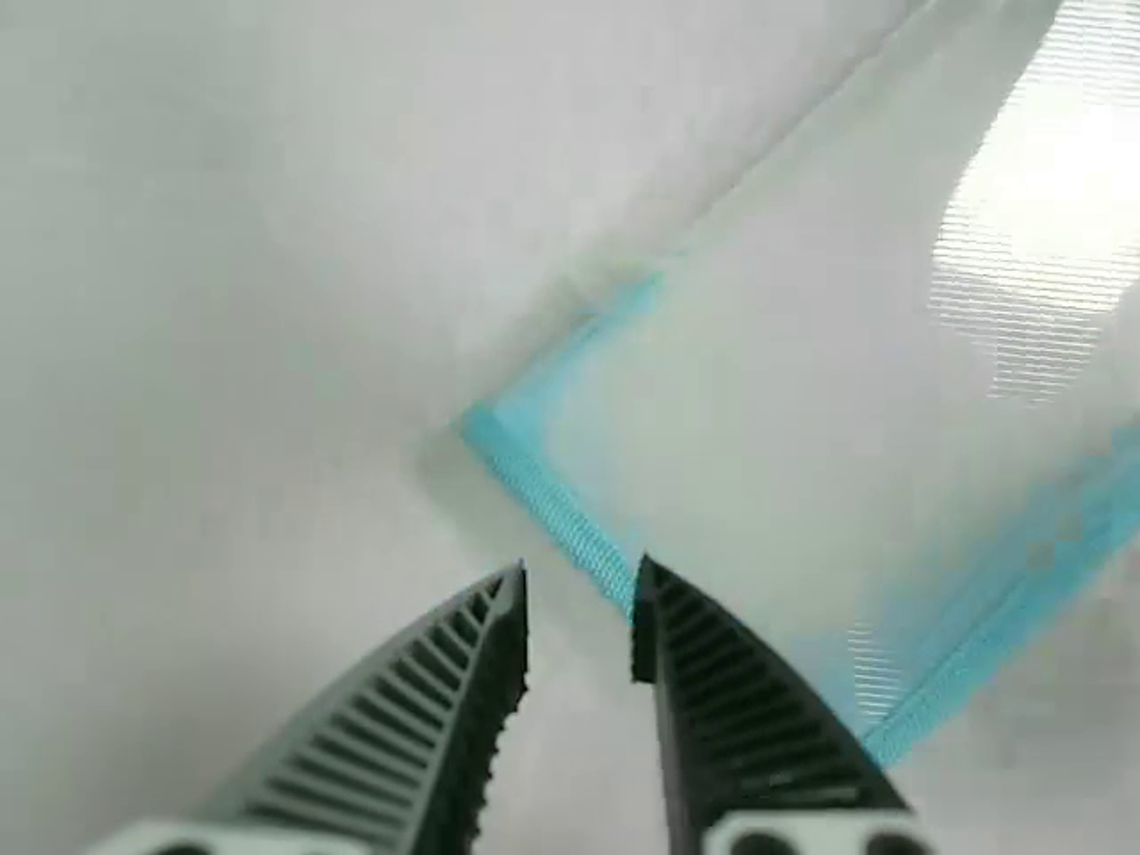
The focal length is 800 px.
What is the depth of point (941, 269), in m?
0.215
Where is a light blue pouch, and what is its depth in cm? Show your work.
Position in the image: (857, 408)
Opposite edges: (751, 172), (1097, 568)
Size in pixels = sqrt((1097 - 751)^2 + (568 - 172)^2) = 526 px
Real size: about 13.5 cm
Depth = focal length * real size / size in pixels = 800 * 13.5 / 526 = 20.5 cm
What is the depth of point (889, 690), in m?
0.203
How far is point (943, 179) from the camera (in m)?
0.218
